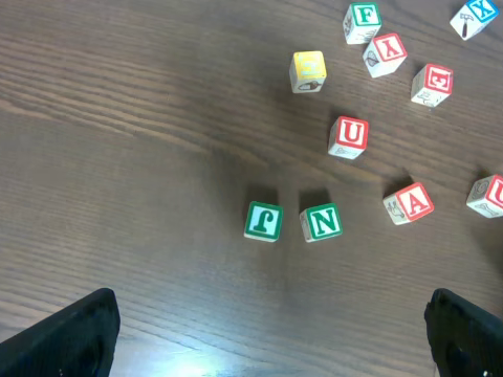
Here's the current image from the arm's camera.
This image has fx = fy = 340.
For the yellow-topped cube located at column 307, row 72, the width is 36 millimetres.
